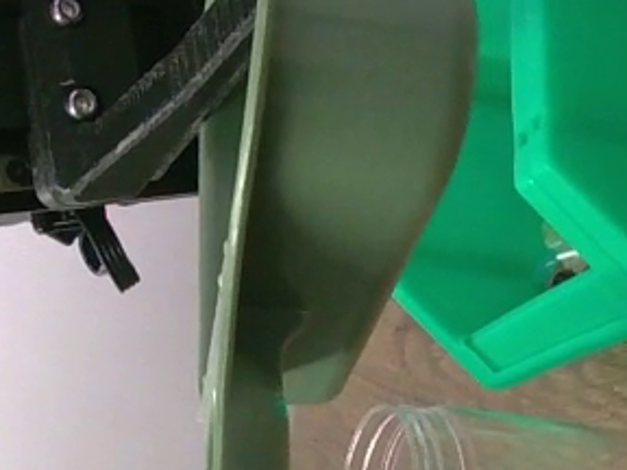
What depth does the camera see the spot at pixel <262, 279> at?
Roughly 10.4 cm.
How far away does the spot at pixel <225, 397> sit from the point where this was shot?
Maybe 9.4 cm.
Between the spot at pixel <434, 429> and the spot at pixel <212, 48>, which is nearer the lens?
It looks like the spot at pixel <212, 48> is nearer.
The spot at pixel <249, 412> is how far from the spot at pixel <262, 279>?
Around 1.8 cm.
